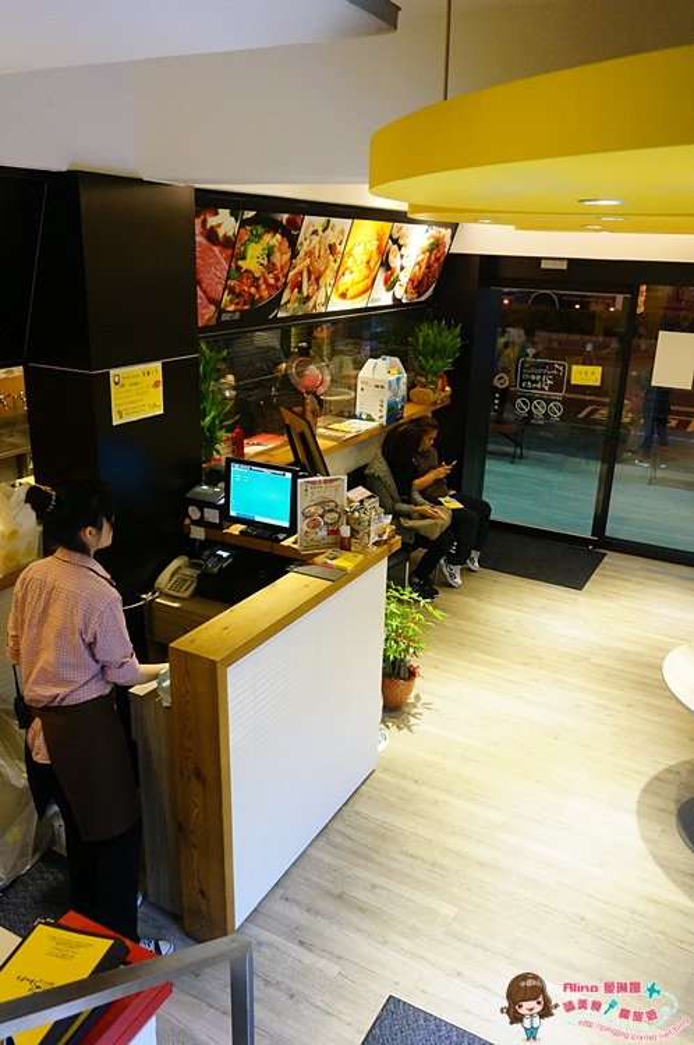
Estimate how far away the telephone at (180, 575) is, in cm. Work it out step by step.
Opposite edges: (184, 555), (171, 598)
Real span across the line of sight ≈ 18.5 cm
Span in the image = √((184 - 171)² + (598 - 555)²) = 45 px
Focal length ≈ 810 px
Distance from the camera = focal length × real span / span in the image = 810 × 18.5 / 45 = 333.0 cm
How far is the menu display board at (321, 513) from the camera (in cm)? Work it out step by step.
Opposite edges: (321, 476), (321, 549)
Real span across the line of sight ≈ 29.6 cm
Span in the image = 549 - 476 = 73 px
Distance from the camera = focal length × real span / span in the image = 810 × 29.6 / 73 = 328.4 cm
